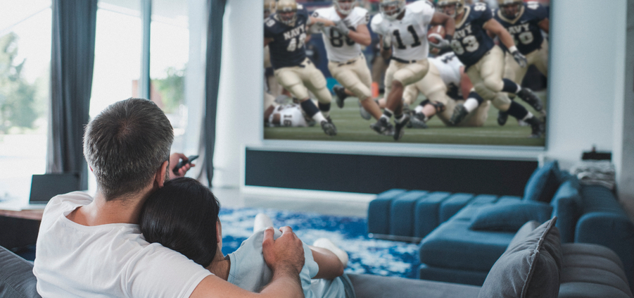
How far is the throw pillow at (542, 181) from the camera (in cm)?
335.0
